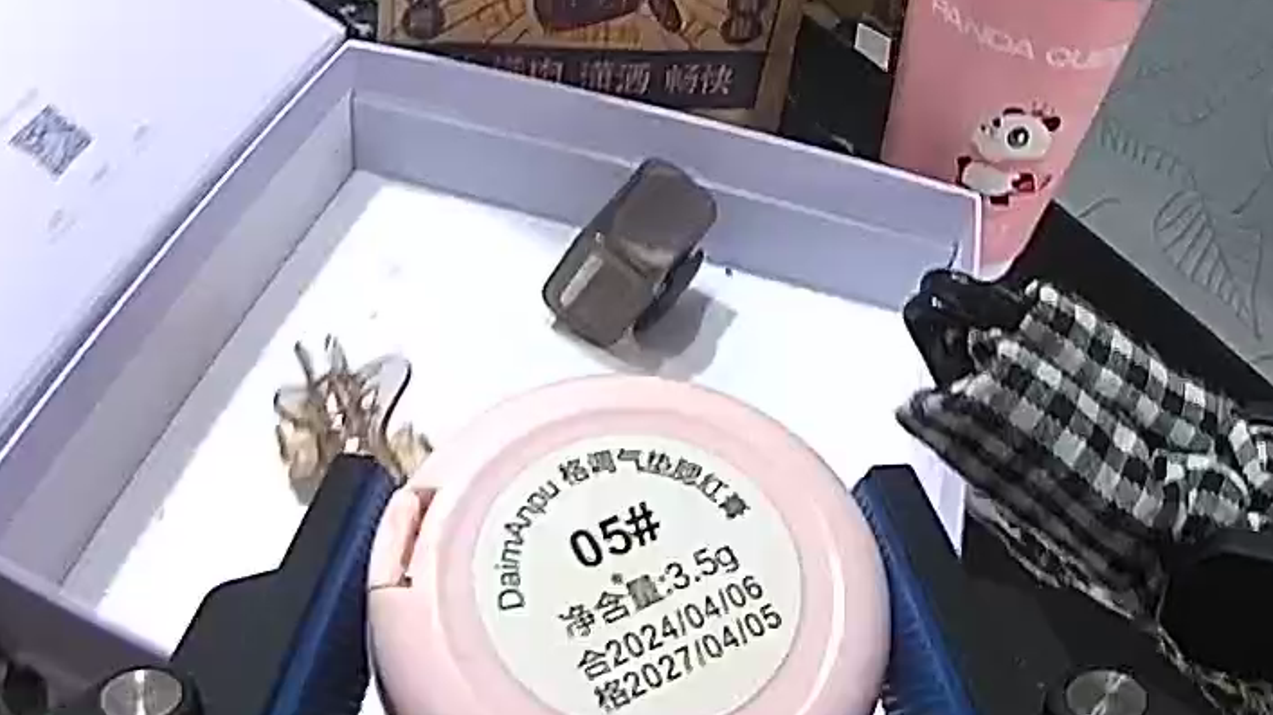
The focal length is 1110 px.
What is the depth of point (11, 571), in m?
0.21
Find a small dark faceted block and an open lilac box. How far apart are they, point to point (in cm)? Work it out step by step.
Small dark faceted block: at (631, 251), depth: about 32.8 cm
Open lilac box: at (438, 134), depth: about 39.0 cm
Gap in the image plane: about 7.7 cm
Depth gap = 39.0 - 32.8 = 6.2 cm
Straight-line distance = sqrt(gap in the image plane^2 + depth gap^2) = sqrt(7.7^2 + 6.2^2) = 9.9 cm
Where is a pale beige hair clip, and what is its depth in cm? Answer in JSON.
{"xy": [348, 413], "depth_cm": 28.3}
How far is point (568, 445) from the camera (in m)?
0.10
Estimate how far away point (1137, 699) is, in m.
0.07
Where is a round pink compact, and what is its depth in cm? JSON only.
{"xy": [631, 615], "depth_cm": 9.2}
